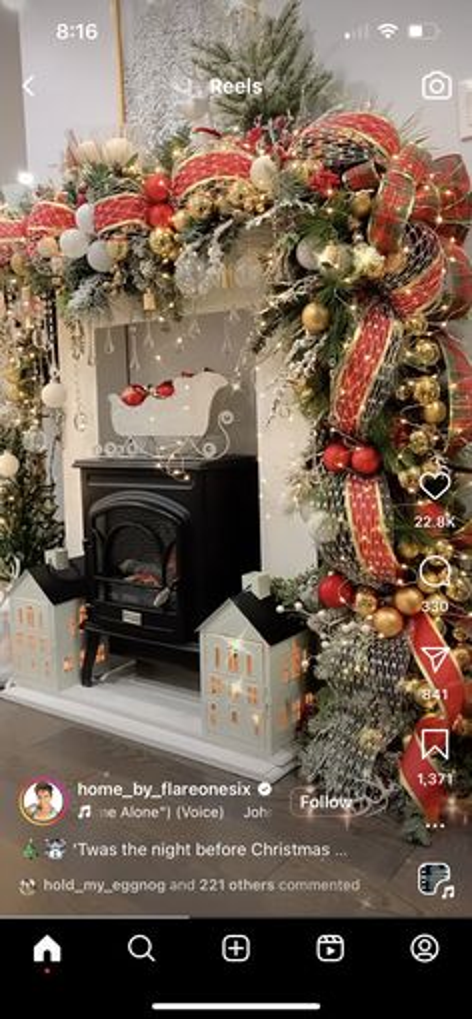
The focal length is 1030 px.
Question: Give me the depth of the white fireplace mantel at [271, 430]. Roughly is fine. Use a full sentence.
Answer: Relative to the camera, the white fireplace mantel at [271, 430] sits at a depth of 2.6 m.

Question: Could you estimate how far the lit house decoration at [253, 670] is from the camera? Roughly is fine. Use a full sentence.
Answer: The estimated depth of the lit house decoration at [253, 670] from the camera is 2.5 m.

Question: What distance separates the point at [289, 314] from the camera? Roughly is fine. Use a full sentence.
Answer: The point at [289, 314] lies at roughly 2.3 m from the camera.

